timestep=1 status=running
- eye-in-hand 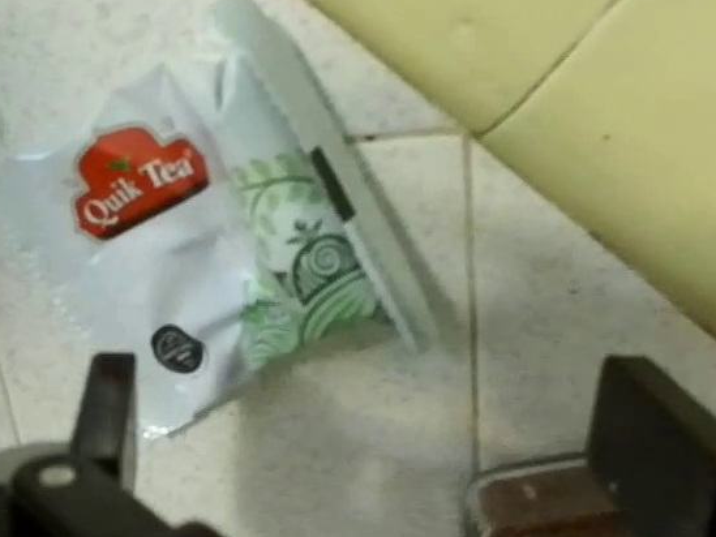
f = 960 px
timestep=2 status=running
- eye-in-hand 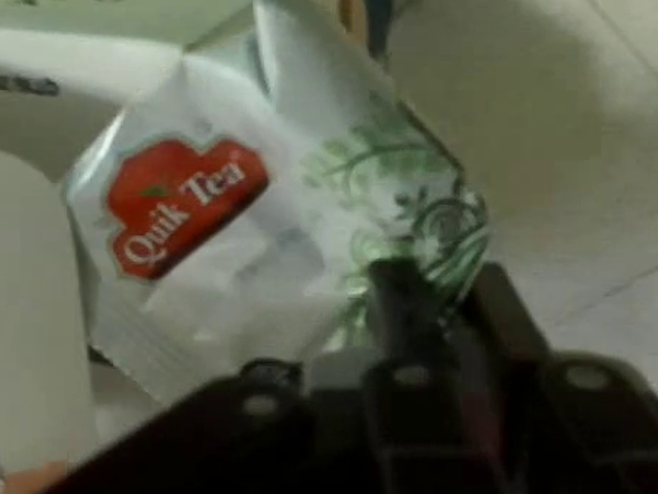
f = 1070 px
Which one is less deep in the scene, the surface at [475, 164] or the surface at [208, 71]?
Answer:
The surface at [208, 71]
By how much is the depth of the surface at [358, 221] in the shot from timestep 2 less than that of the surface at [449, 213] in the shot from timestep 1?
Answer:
3.1cm
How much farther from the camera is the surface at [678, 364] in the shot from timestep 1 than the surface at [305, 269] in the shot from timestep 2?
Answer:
2.8cm
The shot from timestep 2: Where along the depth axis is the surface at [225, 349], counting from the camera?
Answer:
18.6cm
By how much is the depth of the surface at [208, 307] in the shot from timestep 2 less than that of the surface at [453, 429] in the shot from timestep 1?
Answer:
3.2cm
